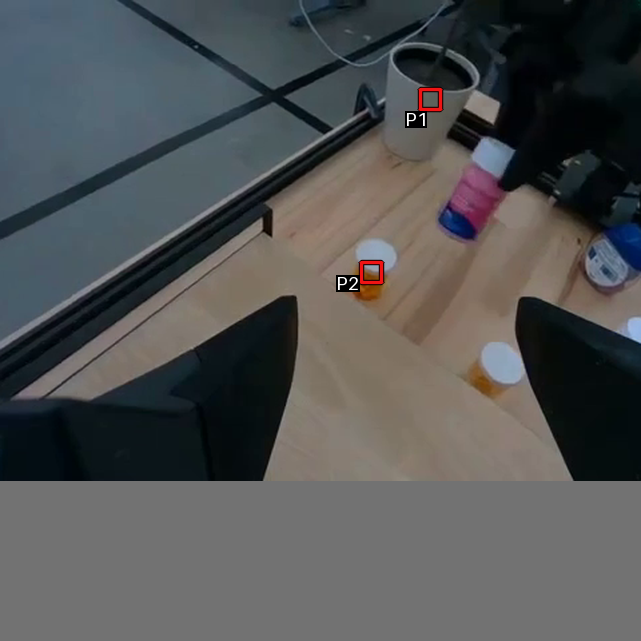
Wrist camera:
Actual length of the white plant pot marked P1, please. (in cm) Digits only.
17.3

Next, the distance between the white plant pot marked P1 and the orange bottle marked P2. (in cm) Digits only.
28.0

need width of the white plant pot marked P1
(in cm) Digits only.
11.9

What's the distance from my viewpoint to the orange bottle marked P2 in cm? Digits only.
47.0

